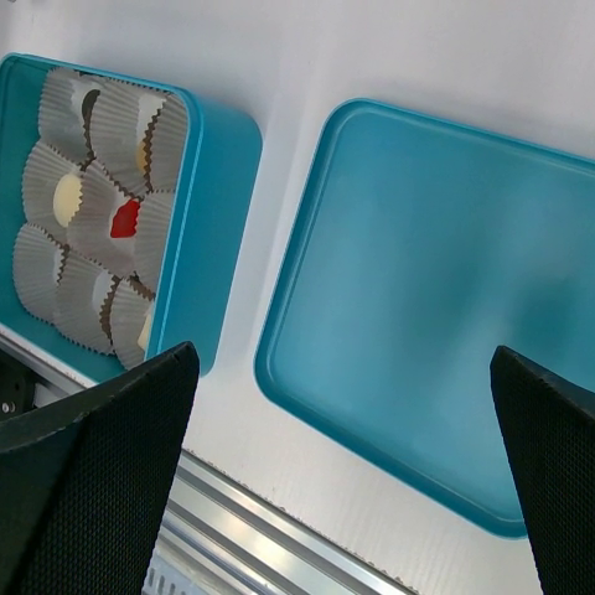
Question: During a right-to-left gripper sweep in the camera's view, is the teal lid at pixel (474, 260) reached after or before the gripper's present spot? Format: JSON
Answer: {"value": "before"}

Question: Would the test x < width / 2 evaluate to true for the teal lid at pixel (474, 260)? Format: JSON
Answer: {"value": "no"}

